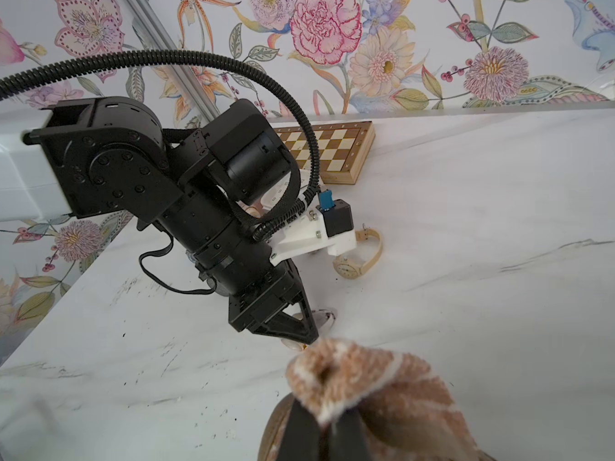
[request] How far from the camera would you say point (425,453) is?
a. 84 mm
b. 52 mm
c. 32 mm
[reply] a
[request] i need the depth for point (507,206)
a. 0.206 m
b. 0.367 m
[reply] b
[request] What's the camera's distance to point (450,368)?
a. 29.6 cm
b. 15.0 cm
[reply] a
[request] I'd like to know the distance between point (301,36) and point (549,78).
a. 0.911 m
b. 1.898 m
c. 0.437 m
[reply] c
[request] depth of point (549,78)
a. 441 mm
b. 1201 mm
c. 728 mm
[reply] a
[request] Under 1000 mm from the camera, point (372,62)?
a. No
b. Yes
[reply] b
